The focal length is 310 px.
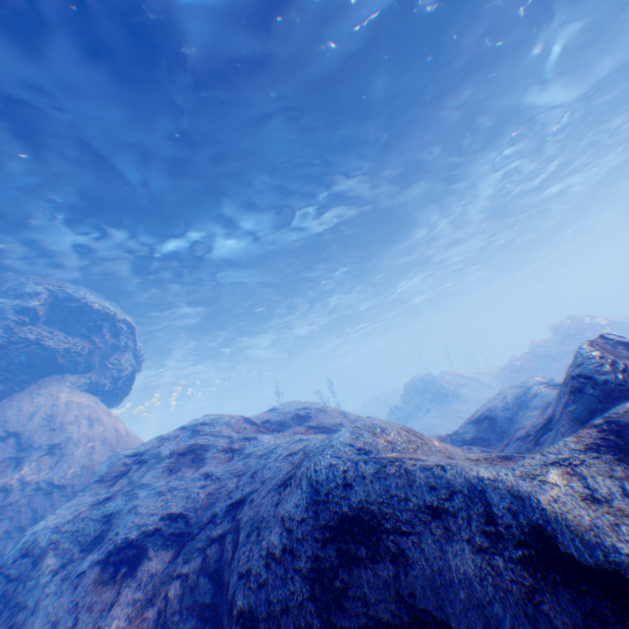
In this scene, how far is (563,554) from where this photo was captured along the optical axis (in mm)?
2104

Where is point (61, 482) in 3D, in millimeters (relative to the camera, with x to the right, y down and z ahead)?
(-6434, 4260, 7996)

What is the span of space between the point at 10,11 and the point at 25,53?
2.19 feet

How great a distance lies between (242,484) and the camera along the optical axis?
4.86 m

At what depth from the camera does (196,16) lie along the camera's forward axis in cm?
641

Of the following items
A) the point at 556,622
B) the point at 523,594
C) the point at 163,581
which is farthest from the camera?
the point at 163,581

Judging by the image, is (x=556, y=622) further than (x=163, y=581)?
No

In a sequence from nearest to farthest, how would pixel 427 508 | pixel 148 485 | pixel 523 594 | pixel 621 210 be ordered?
1. pixel 523 594
2. pixel 427 508
3. pixel 148 485
4. pixel 621 210

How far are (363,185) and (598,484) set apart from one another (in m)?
13.0

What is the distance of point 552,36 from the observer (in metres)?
9.94

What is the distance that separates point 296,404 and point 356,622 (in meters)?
6.72

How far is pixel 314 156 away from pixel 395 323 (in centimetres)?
3848

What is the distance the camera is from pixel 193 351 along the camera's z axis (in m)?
25.7

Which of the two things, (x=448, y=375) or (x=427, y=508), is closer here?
(x=427, y=508)

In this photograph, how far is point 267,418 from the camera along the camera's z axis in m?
8.86

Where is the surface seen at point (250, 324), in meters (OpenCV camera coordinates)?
(-5.04, 0.81, 24.64)

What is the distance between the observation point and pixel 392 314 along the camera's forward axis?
40.3 m

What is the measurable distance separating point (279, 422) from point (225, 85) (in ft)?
28.8

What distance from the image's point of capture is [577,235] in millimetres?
35938

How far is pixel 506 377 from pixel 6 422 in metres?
23.8

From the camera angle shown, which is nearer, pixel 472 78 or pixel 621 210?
pixel 472 78

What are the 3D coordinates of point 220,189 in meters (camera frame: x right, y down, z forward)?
(-3.24, -4.33, 10.87)

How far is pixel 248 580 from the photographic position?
306cm
